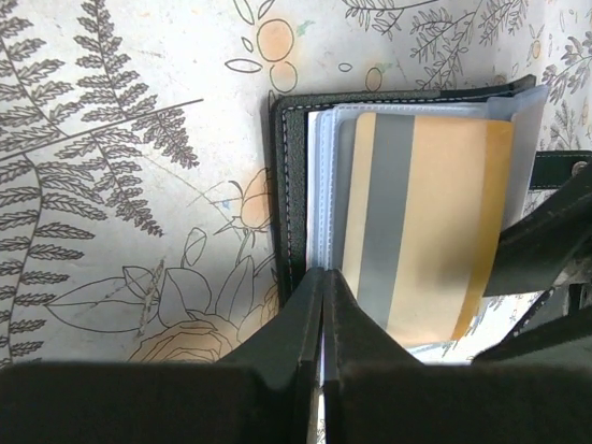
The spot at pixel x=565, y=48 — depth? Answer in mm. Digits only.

255

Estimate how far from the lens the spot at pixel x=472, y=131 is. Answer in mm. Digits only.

139

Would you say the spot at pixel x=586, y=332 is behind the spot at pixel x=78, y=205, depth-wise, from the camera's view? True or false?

true

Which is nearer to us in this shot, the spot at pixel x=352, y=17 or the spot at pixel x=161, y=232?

spot at pixel x=161, y=232

